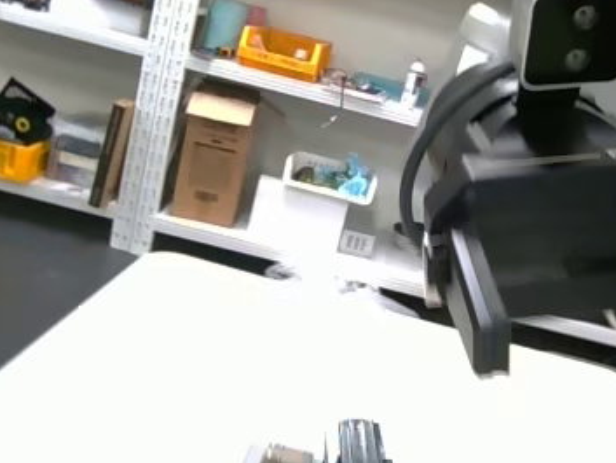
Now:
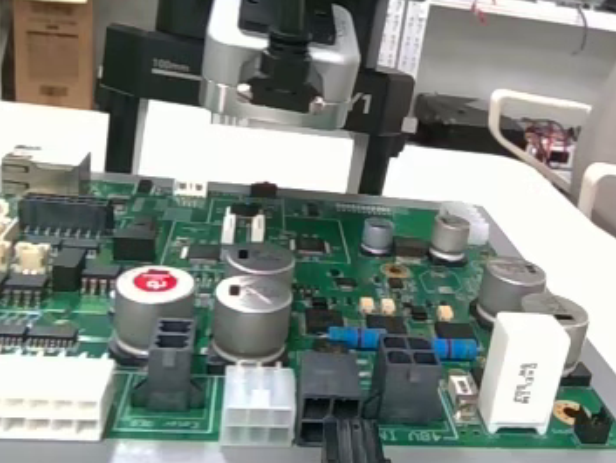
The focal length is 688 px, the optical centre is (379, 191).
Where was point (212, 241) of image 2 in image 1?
out of view
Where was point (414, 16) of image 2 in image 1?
hidden
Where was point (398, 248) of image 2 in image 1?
out of view
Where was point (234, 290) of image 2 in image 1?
out of view
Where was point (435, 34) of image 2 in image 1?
hidden
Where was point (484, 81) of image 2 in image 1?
hidden
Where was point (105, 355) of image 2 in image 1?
out of view
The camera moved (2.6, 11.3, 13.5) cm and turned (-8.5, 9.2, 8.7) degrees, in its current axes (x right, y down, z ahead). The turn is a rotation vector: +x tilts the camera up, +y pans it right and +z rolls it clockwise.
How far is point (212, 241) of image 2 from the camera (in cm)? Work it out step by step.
Match in image 1: out of view, so can't triangulate
Depth ≈ 22.5 cm
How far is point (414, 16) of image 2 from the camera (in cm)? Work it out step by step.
Match in image 1: hidden, so can't triangulate
Depth ≈ 235.2 cm
